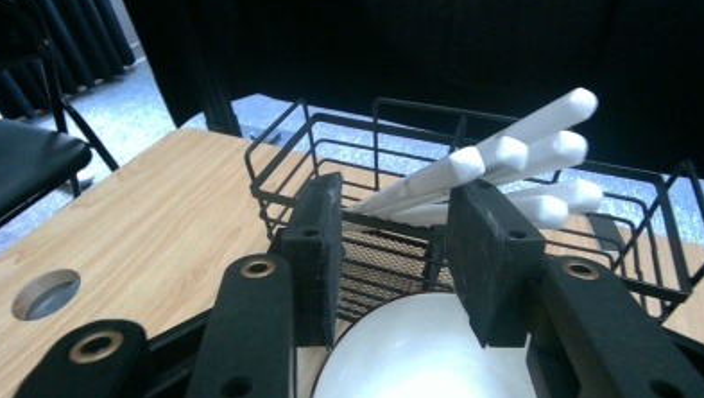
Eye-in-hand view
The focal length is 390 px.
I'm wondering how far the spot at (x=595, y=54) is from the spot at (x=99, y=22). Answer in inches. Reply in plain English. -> approx 86.4 inches
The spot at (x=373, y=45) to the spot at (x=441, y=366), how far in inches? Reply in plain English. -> That's roughly 44.8 inches.
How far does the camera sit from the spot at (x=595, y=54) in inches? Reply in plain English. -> Estimated at 36.9 inches.
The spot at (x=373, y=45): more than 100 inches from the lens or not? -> no
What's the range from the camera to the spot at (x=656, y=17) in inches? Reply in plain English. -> About 33.1 inches from the camera.
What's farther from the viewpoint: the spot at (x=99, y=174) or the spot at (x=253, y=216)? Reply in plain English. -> The spot at (x=99, y=174) is the farther one.
